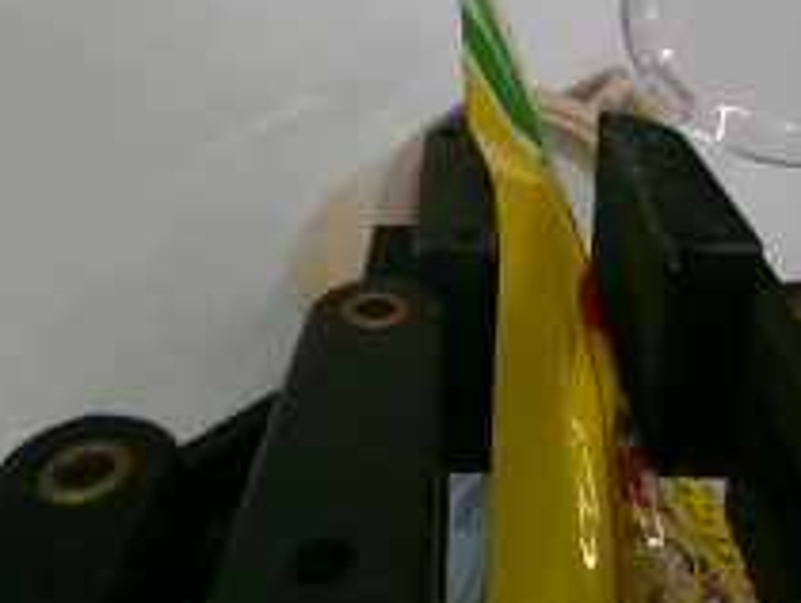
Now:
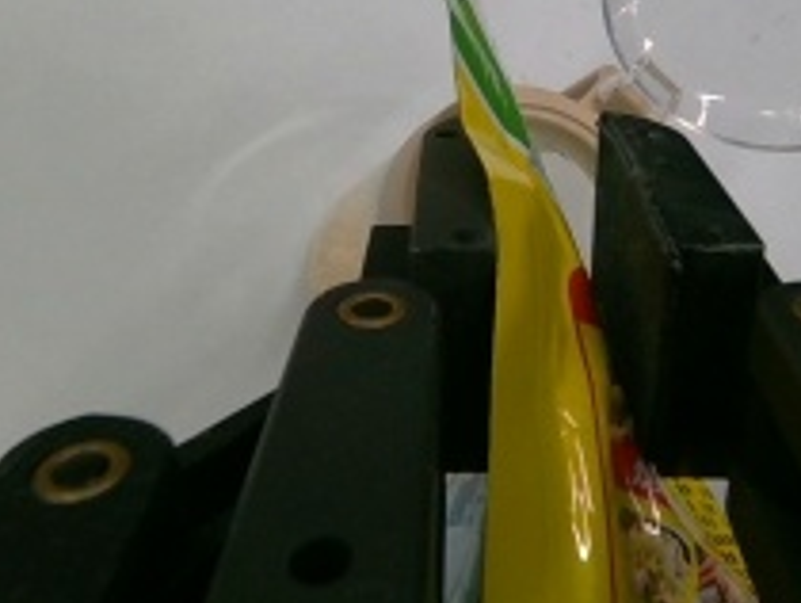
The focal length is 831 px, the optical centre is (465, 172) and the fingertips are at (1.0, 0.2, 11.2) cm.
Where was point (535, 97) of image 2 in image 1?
[546, 101]
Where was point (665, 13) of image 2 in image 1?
[685, 21]
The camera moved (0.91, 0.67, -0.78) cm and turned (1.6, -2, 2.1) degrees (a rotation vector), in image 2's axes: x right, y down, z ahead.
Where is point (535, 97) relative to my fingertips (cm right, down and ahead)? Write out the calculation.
In image 1: (546, 101)
Lens distortion: small
Without the rotation = (546, 101) rotated by (-1.6, 2, -2.1) degrees = (573, 121)
Parallax in x = 573 - 535 = 38 px
Pixels from centre = 573 - 465 = 108 px
Depth = (focal length * move right - pixels from centre * move ahead) / parallax = (831 * 0.91 - 108 * (-0.78)) / 38 = (756.21 - (-84.24)) / 38 = 840.45 / 38 = 22.1 cm
Right of the camera = (x - centre x) * depth / focal length = (535 - 465) * 22.1 / 831 = 1.9 cm
Down from the camera = (y - centre y) * depth / focal length = (97 - 172) * 22.1 / 831 = -2.0 cm
Offset = (right, down, depth) - fingertips = (1.9, -2.0, 22.1) - (1.0, 0.2, 11.2) = (0.9, -2.2, 10.9) cm
If I closed now, would that point be between the fingertips? no
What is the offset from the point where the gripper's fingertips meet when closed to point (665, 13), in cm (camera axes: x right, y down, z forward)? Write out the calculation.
In image 1: (685, 21)
Lens distortion: small
Without the rotation = (685, 21) rotated by (-1.6, 2, -2.1) degrees = (710, 35)
Parallax in x = 710 - 665 = 45 px
Pixels from centre = 710 - 465 = 245 px
Depth = (focal length * move right - pixels from centre * move ahead) / parallax = (831 * 0.91 - 245 * (-0.78)) / 45 = (756.21 - (-191.1)) / 45 = 947.31 / 45 = 21.1 cm
Right of the camera = (x - centre x) * depth / focal length = (665 - 465) * 21.1 / 831 = 5.1 cm
Down from the camera = (y - centre y) * depth / focal length = (13 - 172) * 21.1 / 831 = -4.0 cm
Offset = (right, down, depth) - fingertips = (5.1, -4.0, 21.1) - (1.0, 0.2, 11.2) = (4.1, -4.2, 9.9) cm
If I closed now, would that point be between the fingertips? no
